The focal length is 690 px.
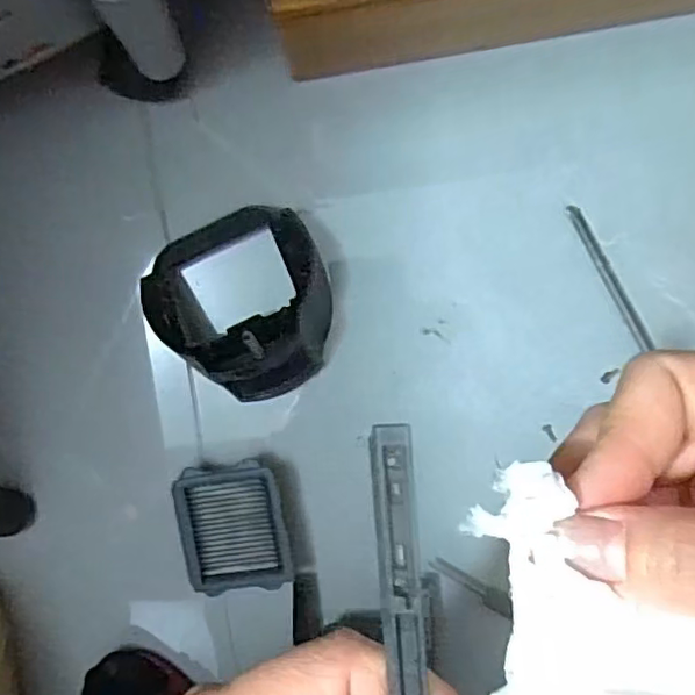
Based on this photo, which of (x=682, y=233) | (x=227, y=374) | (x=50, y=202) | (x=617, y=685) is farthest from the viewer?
(x=50, y=202)

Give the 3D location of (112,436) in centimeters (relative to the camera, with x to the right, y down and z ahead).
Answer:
(-23.6, 8.9, 67.2)

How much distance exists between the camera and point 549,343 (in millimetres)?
459

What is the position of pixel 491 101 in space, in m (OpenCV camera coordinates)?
(0.086, -0.149, 0.441)

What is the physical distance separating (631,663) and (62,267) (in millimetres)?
591

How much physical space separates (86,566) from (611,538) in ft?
1.974

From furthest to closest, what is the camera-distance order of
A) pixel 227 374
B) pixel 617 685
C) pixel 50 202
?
pixel 50 202, pixel 227 374, pixel 617 685

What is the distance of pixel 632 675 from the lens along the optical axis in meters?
0.144

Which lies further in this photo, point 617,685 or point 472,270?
point 472,270

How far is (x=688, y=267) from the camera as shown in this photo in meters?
0.459

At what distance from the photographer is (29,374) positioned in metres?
0.603

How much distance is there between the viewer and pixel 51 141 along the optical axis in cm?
59.1

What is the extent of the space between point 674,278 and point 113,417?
504 millimetres

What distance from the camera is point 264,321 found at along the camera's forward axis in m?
0.416

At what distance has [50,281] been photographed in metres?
0.614

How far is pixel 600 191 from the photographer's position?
0.455 m

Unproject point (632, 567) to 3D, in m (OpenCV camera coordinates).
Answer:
(0.059, 0.046, 0.145)

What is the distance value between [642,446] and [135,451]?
1.988ft

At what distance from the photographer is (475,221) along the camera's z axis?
1.491ft

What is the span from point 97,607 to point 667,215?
22.96 inches

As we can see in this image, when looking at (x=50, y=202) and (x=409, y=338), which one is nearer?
(x=409, y=338)

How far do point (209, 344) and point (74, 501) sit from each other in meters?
0.321

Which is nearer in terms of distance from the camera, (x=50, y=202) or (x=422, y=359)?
(x=422, y=359)
